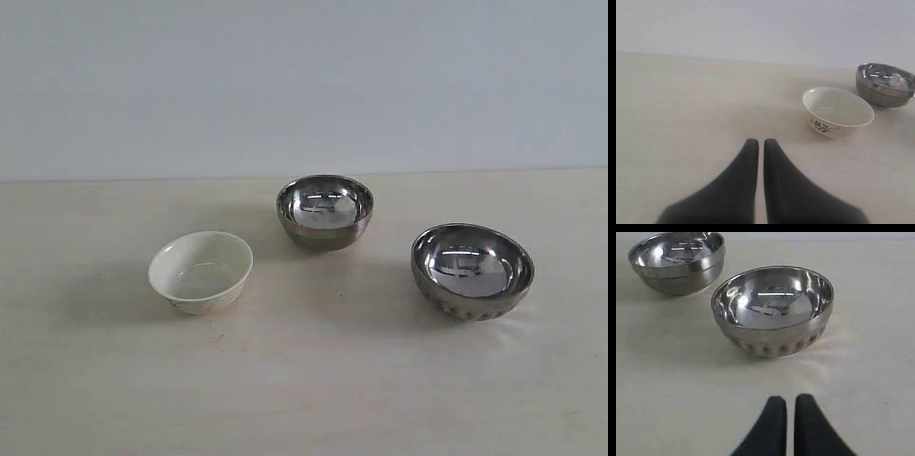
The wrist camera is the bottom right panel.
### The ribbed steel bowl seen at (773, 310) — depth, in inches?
17.0

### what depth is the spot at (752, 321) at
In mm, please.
422

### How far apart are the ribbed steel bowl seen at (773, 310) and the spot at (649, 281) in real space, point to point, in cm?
19.1

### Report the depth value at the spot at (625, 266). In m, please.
0.620

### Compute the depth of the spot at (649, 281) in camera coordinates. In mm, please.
496

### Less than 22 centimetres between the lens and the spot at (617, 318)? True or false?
false

